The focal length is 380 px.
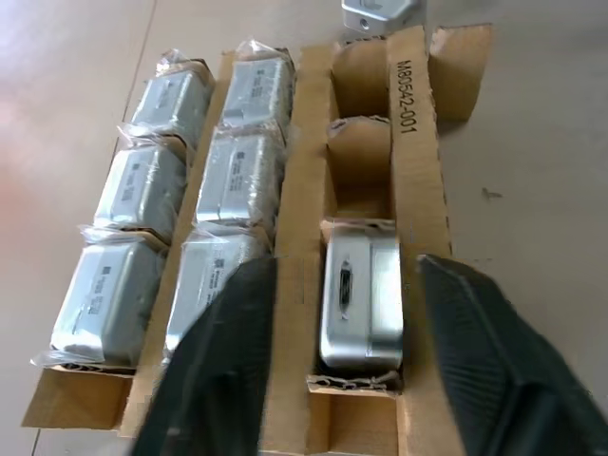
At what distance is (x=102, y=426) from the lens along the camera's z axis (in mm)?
136

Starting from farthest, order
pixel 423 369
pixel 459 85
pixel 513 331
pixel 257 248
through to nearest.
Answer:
pixel 459 85 > pixel 257 248 > pixel 423 369 > pixel 513 331

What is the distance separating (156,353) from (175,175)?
0.08 meters

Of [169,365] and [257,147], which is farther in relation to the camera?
[257,147]

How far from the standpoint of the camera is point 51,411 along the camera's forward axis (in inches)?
5.01

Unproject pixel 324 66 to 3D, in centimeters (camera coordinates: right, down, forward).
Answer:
(0.9, -8.1, 18.6)

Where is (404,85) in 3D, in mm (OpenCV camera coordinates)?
(44, -64, 165)

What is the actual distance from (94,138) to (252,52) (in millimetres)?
128

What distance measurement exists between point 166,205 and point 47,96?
19.0 centimetres

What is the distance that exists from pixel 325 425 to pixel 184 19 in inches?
11.88

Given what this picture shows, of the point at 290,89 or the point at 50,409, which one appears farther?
the point at 290,89

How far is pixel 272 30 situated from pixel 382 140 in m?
0.16

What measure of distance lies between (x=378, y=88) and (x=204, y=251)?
12.1cm

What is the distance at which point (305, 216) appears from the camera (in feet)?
0.47

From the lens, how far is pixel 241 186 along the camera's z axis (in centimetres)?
14.3

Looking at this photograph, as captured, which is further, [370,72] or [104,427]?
[370,72]

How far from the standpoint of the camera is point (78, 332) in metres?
0.12

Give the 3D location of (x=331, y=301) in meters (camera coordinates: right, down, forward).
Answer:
(0.007, 0.021, 0.109)

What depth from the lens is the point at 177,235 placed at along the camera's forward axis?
154 millimetres

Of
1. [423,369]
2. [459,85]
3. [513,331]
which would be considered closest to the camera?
[513,331]

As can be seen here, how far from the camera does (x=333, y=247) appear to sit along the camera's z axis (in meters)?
0.12

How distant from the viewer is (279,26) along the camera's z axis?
0.26 meters

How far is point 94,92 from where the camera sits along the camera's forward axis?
262mm
